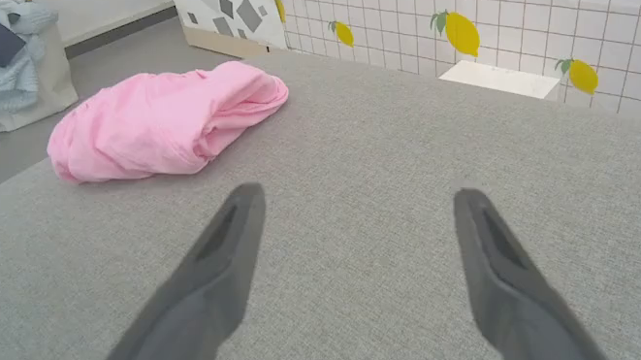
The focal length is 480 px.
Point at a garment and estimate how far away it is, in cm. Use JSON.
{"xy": [159, 123], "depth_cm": 38.4}
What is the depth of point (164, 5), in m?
2.11
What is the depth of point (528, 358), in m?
0.07
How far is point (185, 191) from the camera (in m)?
0.40
